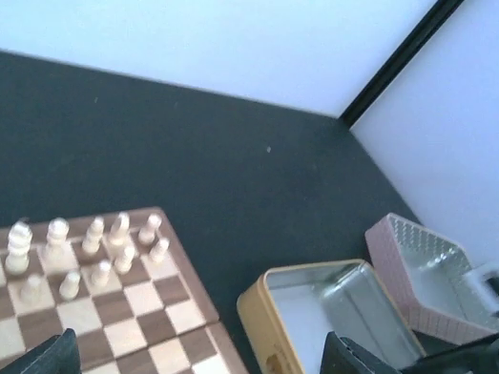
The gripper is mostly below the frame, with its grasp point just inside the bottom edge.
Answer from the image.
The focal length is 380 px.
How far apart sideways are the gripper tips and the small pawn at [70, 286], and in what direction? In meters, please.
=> 0.111 meters to the left
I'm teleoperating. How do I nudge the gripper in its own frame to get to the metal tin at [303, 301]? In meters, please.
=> 0.124 meters to the right, 0.211 meters down and 0.307 meters forward
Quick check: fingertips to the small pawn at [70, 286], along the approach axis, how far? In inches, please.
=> 7.3 inches
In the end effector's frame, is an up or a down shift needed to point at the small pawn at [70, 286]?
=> down
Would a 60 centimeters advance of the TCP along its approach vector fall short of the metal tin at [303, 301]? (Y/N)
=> N
